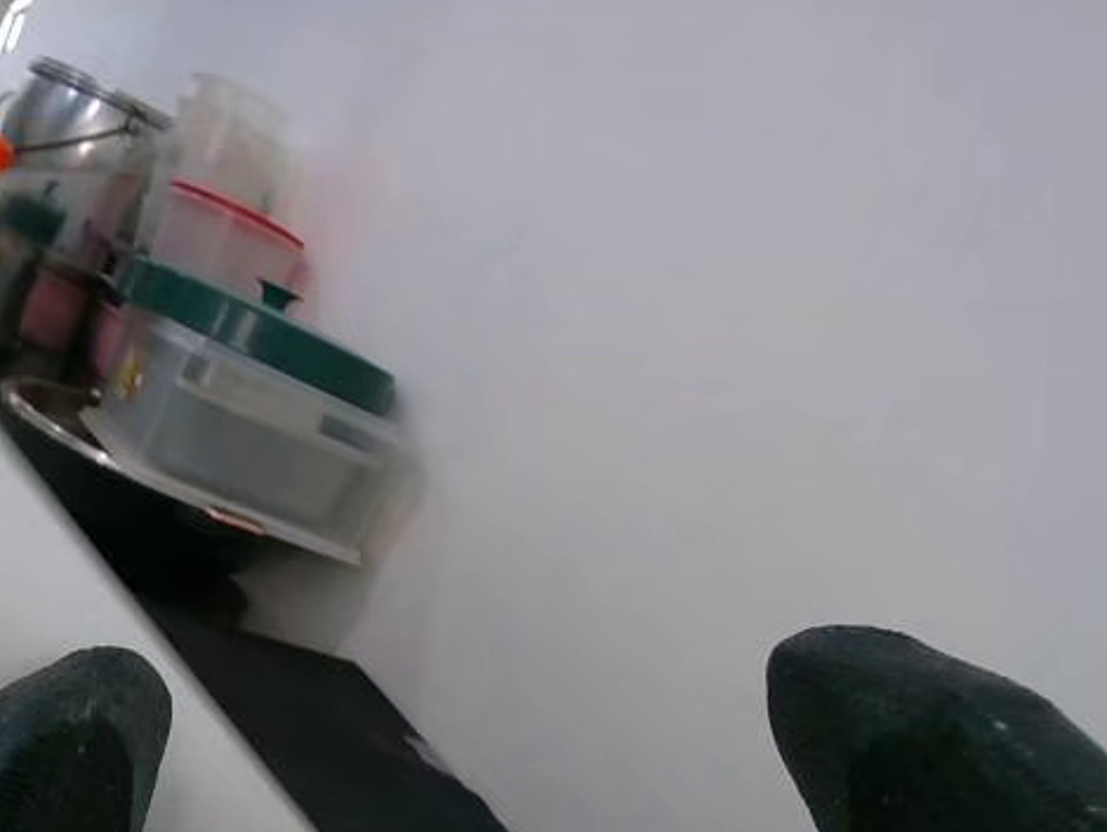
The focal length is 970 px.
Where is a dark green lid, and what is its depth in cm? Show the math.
Position in the image: (243, 326)
Endpoints: (127, 272), (395, 394)
Apparent size = sqrt((395 - 127)^2 + (394 - 272)^2) = 294 px
True size ≈ 30.8 cm
Depth = focal length * true size / apparent size = 970 * 30.8 / 294 = 101.6 cm
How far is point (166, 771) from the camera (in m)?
0.11
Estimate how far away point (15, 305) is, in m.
1.20
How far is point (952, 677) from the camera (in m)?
0.08
